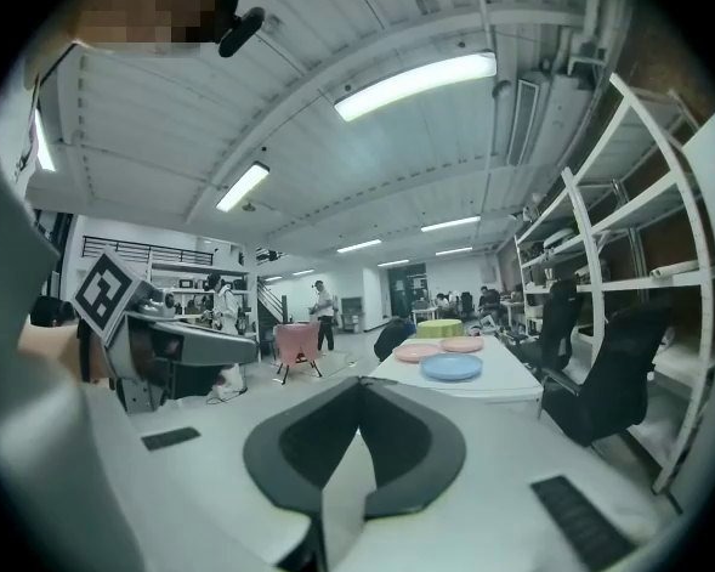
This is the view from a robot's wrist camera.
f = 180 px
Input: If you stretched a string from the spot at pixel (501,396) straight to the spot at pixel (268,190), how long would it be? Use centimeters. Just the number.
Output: 337.4
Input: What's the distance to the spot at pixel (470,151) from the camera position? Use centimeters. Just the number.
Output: 186.7
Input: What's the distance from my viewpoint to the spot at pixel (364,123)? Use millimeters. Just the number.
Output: 1552
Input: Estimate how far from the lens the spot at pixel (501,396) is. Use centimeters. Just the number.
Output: 39.9
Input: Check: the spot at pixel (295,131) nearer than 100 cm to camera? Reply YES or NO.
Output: NO
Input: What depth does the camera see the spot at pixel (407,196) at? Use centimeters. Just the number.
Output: 305.5
